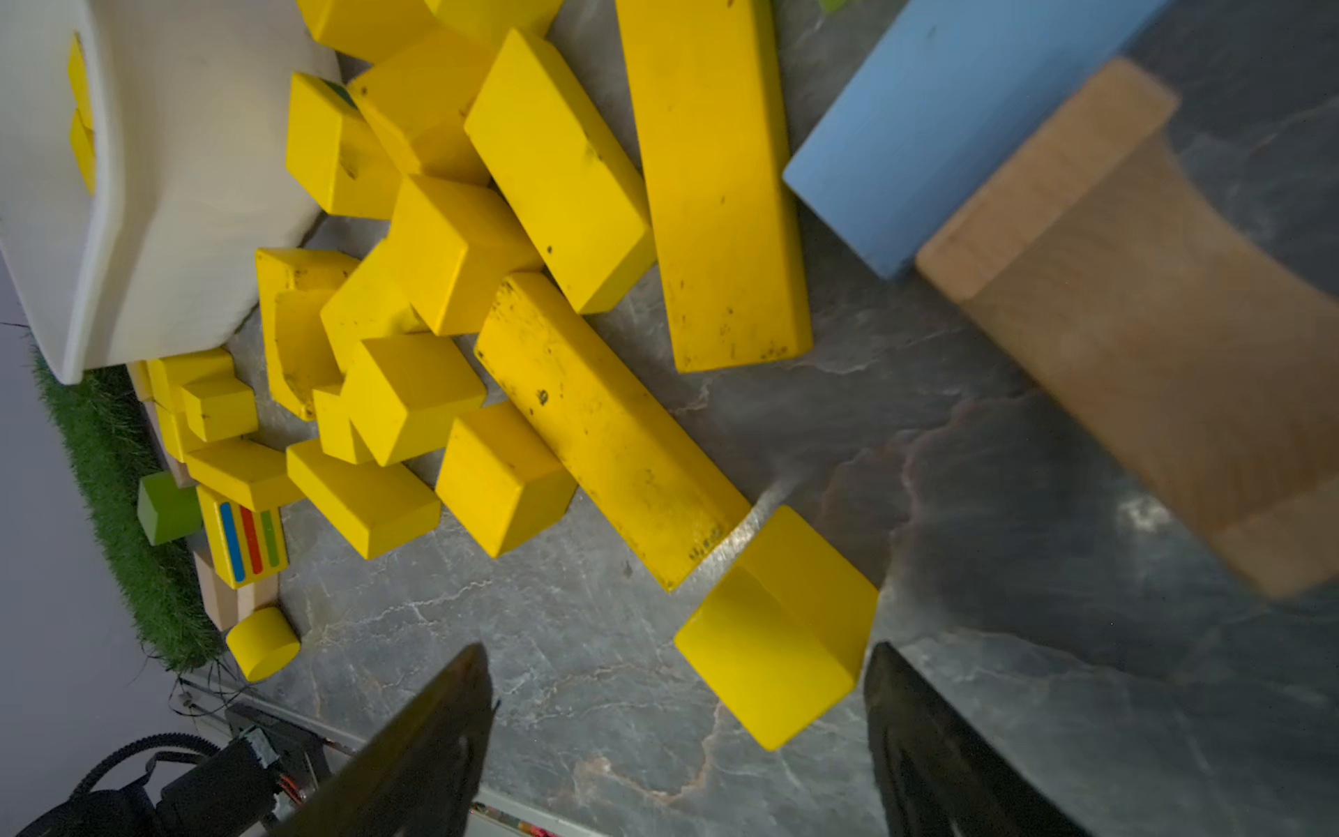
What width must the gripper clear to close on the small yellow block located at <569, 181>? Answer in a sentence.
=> The breadth of the small yellow block located at <569, 181> is about 3.2 cm.
